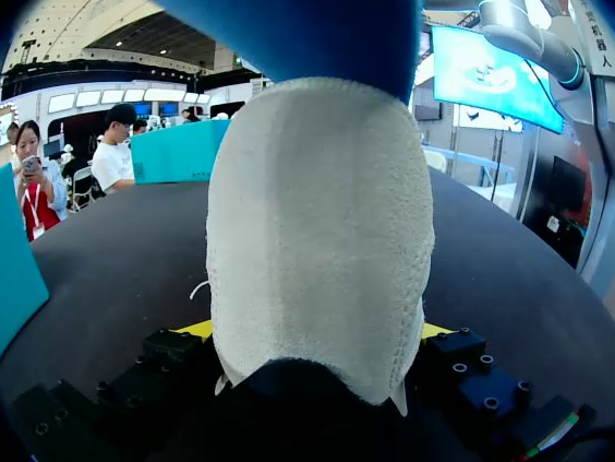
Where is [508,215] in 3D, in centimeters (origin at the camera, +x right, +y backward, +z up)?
(41.7, -34.4, 3.3)

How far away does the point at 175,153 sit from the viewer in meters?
0.460

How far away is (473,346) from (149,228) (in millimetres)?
339

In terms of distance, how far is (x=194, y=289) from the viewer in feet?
0.531

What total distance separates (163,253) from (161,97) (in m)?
7.643

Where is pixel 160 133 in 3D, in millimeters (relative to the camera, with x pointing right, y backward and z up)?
(-358, -442, 235)

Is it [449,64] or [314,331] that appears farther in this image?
[449,64]

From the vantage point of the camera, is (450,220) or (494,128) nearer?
(450,220)

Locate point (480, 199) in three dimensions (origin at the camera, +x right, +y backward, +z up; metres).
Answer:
(0.407, -0.431, 0.076)

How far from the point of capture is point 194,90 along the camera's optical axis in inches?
237.17

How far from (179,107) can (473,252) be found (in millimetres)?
8036

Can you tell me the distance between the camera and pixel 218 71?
586.3cm

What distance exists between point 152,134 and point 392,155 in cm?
61.3

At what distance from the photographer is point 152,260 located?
194 millimetres

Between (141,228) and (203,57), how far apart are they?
8538 mm

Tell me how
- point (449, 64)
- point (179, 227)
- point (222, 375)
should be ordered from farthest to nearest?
1. point (449, 64)
2. point (179, 227)
3. point (222, 375)

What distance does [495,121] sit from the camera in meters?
2.472

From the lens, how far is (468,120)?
319.7 cm

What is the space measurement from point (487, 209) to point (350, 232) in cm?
48.9

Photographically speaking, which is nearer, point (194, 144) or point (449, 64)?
point (194, 144)

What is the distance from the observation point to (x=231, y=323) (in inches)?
2.42

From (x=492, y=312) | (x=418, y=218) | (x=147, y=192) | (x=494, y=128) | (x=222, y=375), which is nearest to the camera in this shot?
(x=418, y=218)

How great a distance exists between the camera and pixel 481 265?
192mm
